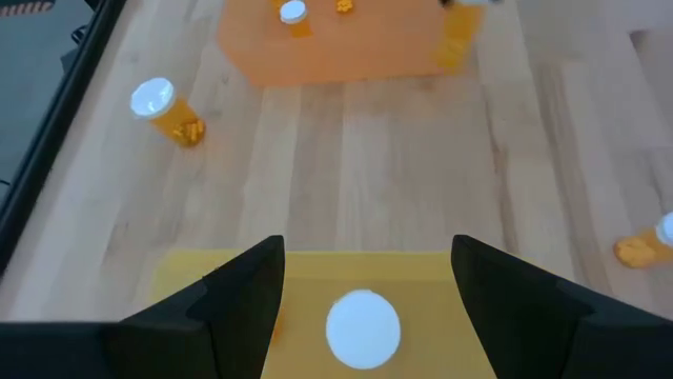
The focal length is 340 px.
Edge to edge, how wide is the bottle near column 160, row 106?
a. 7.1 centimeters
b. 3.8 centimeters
b.
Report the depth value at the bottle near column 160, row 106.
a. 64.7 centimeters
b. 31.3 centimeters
b.
